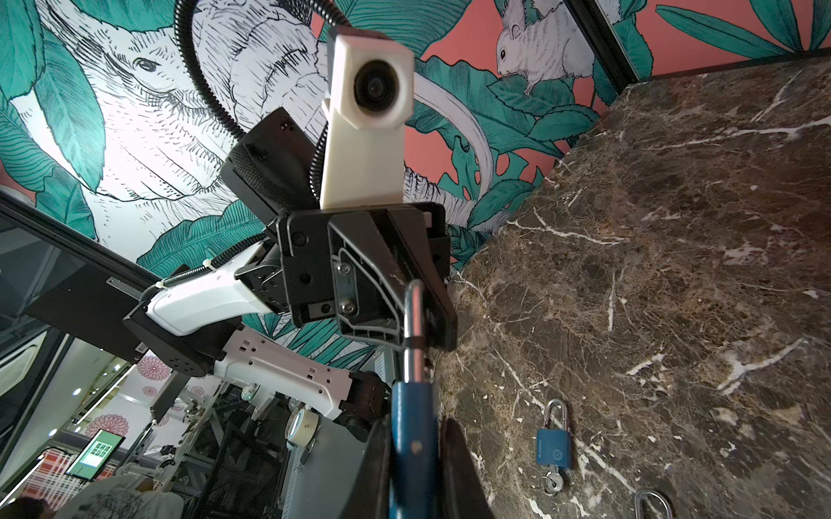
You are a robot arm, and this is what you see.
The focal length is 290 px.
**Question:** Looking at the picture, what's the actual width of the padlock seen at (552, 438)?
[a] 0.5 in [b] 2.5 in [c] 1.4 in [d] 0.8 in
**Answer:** [c] 1.4 in

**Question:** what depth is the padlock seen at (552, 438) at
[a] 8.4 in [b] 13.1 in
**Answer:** [b] 13.1 in

